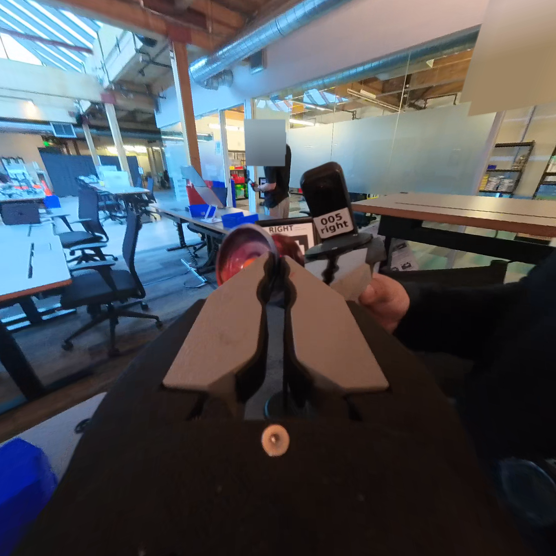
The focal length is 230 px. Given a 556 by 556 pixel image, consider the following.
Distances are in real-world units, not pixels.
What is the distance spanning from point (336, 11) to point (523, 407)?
4345 mm

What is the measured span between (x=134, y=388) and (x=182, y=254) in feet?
13.128

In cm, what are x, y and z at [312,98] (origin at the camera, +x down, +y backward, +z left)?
(-286.5, -373.1, -54.9)

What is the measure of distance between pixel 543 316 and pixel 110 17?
467.7 centimetres

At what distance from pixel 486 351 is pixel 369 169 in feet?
11.464

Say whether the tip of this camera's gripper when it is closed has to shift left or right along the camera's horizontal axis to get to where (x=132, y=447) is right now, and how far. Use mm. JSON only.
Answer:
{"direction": "left", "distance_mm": 32}

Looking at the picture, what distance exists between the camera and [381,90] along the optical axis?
151.79 inches

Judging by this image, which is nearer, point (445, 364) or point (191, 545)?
point (191, 545)

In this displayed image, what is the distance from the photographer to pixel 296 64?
11.416 feet

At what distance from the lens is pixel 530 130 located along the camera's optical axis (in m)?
4.971

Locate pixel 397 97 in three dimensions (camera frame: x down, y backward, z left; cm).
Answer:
(-273.3, -353.1, -180.8)

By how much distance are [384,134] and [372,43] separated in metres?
0.979

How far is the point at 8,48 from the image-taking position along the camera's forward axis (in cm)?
423.4

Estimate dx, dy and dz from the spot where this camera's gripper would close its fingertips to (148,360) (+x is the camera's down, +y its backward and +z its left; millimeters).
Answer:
(40, 81, 39)

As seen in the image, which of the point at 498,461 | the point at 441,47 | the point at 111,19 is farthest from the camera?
the point at 111,19

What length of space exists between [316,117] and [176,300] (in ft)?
11.518

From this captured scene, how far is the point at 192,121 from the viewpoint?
148.95 inches

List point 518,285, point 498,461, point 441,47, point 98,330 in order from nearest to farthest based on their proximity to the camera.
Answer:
point 498,461
point 518,285
point 98,330
point 441,47

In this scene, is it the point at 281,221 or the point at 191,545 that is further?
the point at 281,221

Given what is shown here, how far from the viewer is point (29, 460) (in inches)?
17.07

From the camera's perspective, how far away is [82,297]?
1619 mm

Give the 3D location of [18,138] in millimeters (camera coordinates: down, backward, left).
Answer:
(-2921, -4896, 5455)

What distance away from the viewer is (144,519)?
0.040 metres

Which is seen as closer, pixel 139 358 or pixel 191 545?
pixel 191 545

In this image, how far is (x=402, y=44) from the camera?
2531 mm

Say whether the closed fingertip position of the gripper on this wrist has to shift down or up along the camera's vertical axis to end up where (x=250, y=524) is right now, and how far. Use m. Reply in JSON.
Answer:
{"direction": "down", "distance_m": 0.057}

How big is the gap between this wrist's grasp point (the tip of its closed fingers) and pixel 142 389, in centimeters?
10.6
